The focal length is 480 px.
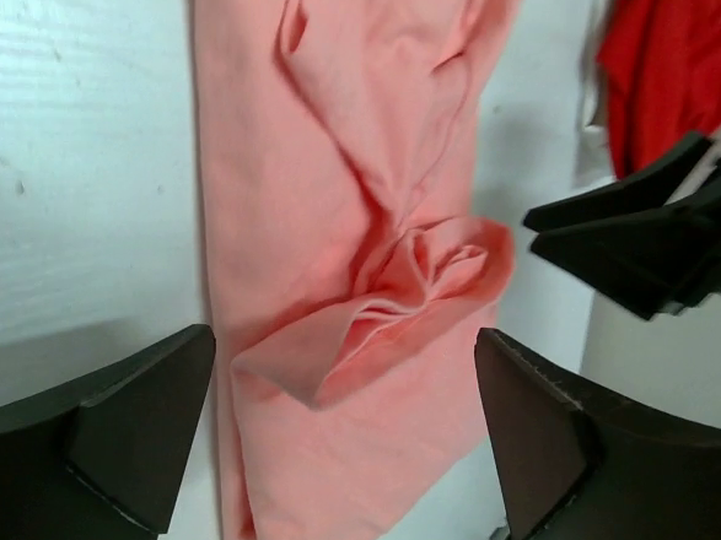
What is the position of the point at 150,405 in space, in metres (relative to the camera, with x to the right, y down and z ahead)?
(-0.047, 0.030, 0.107)

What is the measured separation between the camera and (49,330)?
152 mm

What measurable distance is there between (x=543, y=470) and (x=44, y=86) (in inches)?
6.42

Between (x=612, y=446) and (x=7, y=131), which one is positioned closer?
(x=612, y=446)

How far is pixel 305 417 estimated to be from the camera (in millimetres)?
222

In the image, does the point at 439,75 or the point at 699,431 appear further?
the point at 439,75

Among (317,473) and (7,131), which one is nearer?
(7,131)

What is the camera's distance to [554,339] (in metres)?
0.594

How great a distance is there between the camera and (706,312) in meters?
0.674

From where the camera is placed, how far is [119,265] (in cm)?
16.5

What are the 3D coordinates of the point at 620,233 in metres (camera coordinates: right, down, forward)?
(0.161, -0.022, 0.297)

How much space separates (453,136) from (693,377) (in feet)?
2.080

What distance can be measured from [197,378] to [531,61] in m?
0.355

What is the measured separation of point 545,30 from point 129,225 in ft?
1.184

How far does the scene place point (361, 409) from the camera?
251mm

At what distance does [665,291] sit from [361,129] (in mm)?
216

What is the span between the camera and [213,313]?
7.72 inches

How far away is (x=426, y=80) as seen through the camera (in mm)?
236

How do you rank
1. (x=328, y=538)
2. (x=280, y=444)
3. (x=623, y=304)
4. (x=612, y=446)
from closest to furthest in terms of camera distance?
(x=612, y=446) < (x=280, y=444) < (x=328, y=538) < (x=623, y=304)

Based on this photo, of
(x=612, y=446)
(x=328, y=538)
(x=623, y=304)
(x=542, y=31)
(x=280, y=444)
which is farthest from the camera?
(x=542, y=31)

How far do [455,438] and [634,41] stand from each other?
40.6 cm

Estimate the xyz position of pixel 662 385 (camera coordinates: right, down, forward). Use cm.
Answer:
(45.3, 17.4, 71.3)

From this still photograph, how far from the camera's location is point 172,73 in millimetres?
165
